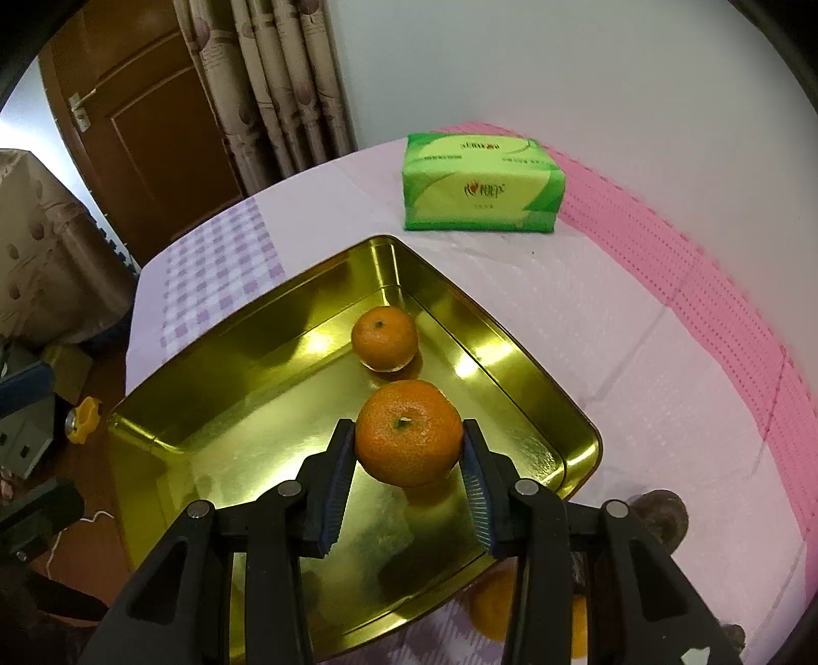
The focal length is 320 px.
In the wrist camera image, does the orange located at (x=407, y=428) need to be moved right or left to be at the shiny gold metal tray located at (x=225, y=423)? left
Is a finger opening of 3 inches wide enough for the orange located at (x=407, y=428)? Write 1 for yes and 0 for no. 1
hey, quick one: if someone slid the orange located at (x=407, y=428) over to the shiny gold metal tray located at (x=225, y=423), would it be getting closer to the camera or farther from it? farther
